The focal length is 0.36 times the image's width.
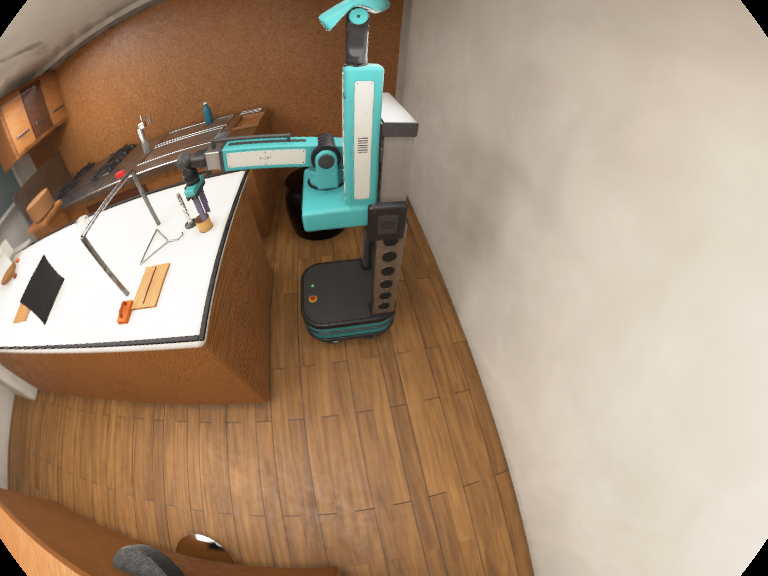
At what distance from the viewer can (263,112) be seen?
74.61 inches

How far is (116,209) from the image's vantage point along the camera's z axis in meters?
1.168

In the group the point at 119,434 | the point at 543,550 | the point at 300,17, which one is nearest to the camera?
the point at 543,550

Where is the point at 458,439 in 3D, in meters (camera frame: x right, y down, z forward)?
(0.428, 0.870, 1.385)

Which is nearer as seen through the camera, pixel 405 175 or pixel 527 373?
pixel 405 175

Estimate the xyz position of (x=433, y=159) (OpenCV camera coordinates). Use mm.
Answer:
(376, -976, 1923)

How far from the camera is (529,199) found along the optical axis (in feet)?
3.270

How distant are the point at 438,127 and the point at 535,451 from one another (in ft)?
6.845

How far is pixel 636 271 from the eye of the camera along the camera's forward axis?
0.551 metres

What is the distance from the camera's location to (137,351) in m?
0.764

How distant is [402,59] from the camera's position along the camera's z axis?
6.567 ft

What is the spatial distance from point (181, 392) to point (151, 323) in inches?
26.15

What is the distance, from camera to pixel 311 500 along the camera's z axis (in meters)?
1.129

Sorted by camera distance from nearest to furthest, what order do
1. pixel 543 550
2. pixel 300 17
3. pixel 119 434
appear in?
1. pixel 543 550
2. pixel 119 434
3. pixel 300 17

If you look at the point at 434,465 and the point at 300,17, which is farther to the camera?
the point at 300,17

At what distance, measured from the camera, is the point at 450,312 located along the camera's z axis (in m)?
1.914

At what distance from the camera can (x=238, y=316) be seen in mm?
1192

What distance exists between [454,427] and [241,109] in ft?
10.254

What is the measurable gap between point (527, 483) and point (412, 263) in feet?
5.702

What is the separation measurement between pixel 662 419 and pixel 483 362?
1.161 meters

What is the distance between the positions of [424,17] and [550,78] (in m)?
1.586

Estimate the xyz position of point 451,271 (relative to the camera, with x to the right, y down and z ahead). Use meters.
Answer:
(0.480, -0.117, 1.923)
